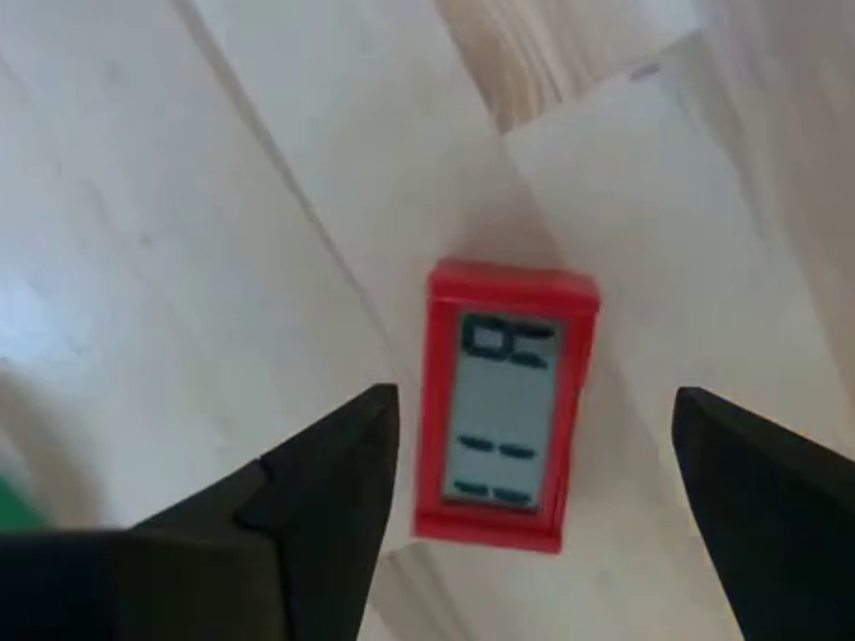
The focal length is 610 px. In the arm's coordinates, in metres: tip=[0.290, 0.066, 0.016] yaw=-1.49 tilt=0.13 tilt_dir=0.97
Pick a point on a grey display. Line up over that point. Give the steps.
Grey display: pixel (506, 427)
Spot straight below the gripper: (539, 372)
Gap right in the picture ≈ -0.006 m
Gap up in the picture ≈ -0.014 m
Picture right, in the arm's axes = (cos(yaw), sin(yaw)) = (cos(-1.49), sin(-1.49)) = (0.081, -0.997)
Picture up, in the arm's axes = (-sin(yaw), cos(yaw)) = (0.997, 0.081)
Move = gap right * picture right + gap up * picture up = -0.006 * (0.081, -0.997) + (-0.014) * (0.997, 0.081) = (-0.014, 0.005) m
New position = tip + move = (0.290, 0.066) + (-0.014, 0.005) = (0.276, 0.071) m
Distance to move = sqrt((-0.014)^2 + 0.005^2) = 0.015 m
Already lined up (within 0.02 m)? 0.015 < 0.02, so yes
